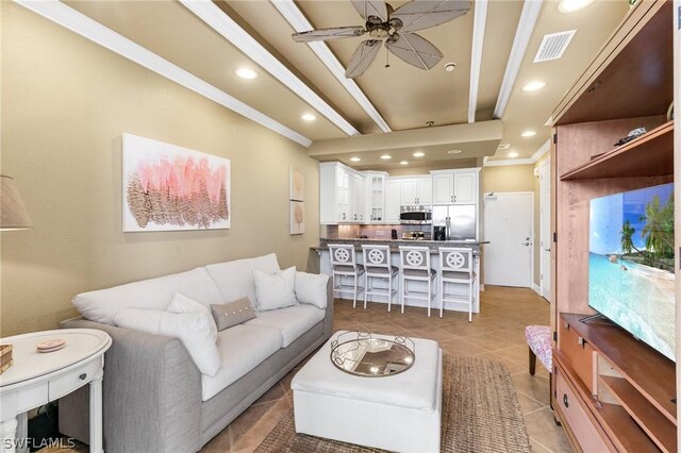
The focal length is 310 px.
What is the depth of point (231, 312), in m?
2.613
